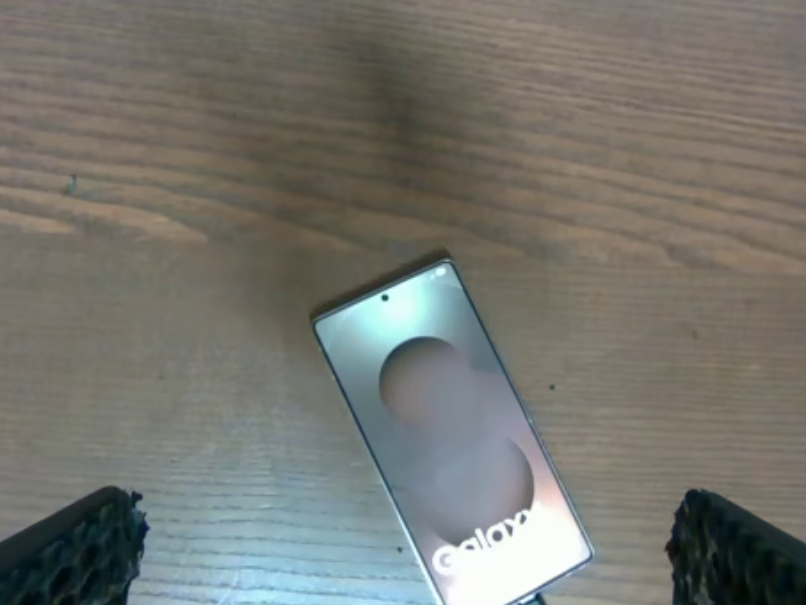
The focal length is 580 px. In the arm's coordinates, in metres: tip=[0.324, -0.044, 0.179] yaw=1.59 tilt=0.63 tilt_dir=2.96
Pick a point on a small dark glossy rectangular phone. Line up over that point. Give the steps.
Small dark glossy rectangular phone: pixel (447, 442)
Where the gripper would land: (353, 454)
Gap right in the picture: about 0.044 m
Gap up in the picture: about 0.006 m
Picture right, in the arm's axes = (cos(yaw), sin(yaw)) = (cos(1.59), sin(1.59)) = (-0.019, 1.000)
Picture up, in the arm's axes = (-sin(yaw), cos(yaw)) = (-1.000, -0.019)
Move = gap right * picture right + gap up * picture up = 0.044 * (-0.019, 1.000) + 0.006 * (-1.000, -0.019) = (-0.007, 0.044) m
Target = tip + move = (0.324, -0.044) + (-0.007, 0.044) = (0.317, 0.000) m
Length of the move = sqrt((-0.007)^2 + 0.044^2) = 0.045 m
Already lined up (within 0.02 m)? 0.045 >= 0.02, so no
